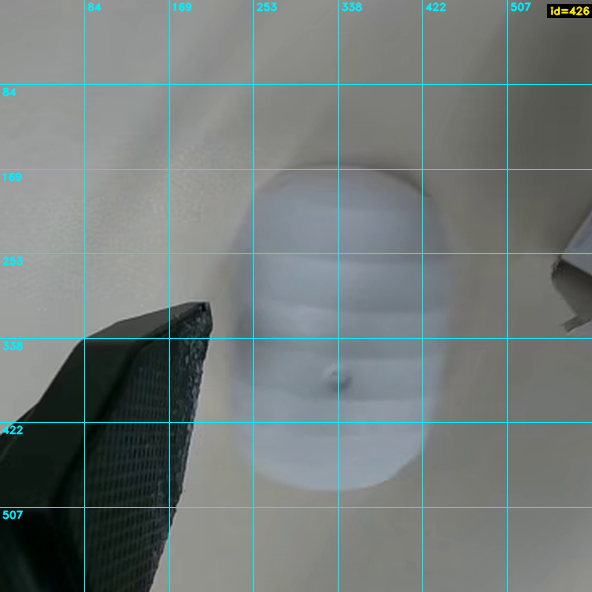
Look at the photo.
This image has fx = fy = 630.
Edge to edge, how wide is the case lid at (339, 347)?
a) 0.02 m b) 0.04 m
b
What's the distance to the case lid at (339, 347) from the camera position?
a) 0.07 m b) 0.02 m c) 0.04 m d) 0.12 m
d
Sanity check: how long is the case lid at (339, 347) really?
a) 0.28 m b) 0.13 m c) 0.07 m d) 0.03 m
c
